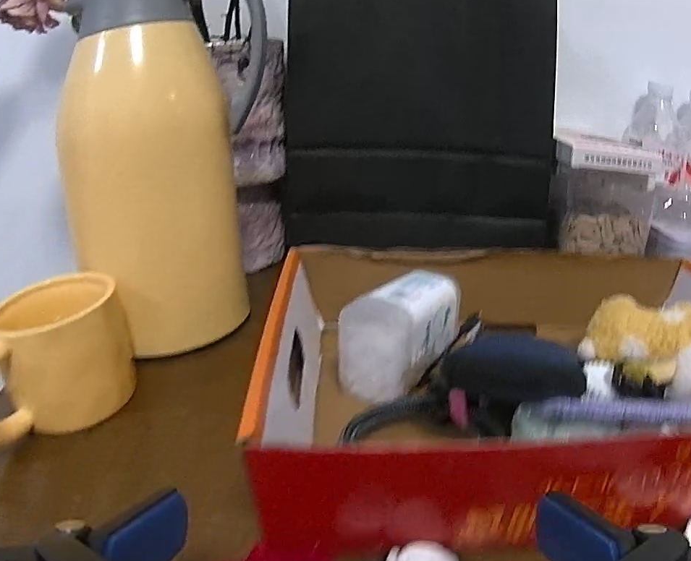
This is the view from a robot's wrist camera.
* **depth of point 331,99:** 494 mm.
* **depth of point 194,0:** 368 mm.
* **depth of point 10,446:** 297 mm.
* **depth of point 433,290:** 340 mm.
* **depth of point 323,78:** 487 mm.
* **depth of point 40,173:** 634 mm.
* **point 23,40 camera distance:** 571 mm.
